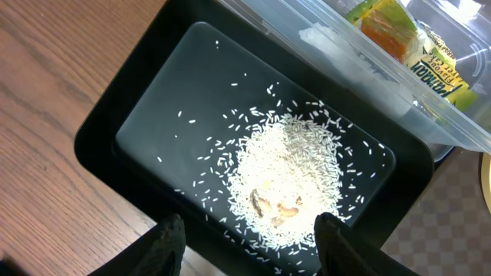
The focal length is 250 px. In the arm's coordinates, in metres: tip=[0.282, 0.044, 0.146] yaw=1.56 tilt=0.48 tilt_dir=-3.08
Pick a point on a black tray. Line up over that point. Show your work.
Black tray: at (186, 89)
Spot straight below the gripper: (251, 176)
Gap right in the picture ≈ -0.066 m
Gap up in the picture ≈ 0.087 m
Picture right, in the arm's axes = (cos(yaw), sin(yaw)) = (cos(1.56), sin(1.56)) = (0.011, 1.000)
Picture up, in the arm's axes = (-sin(yaw), cos(yaw)) = (-1.000, 0.011)
Move = gap right × picture right + gap up × picture up = -0.066 × (0.011, 1.000) + 0.087 × (-1.000, 0.011) = (-0.088, -0.065) m
Goal = tip + move = (0.282, 0.044) + (-0.088, -0.065) = (0.194, -0.021) m
Length of the move = √((-0.088)² + (-0.065)²) = 0.109 m
Lined up already (within 0.02 m)? 0.109 ≥ 0.02, so no
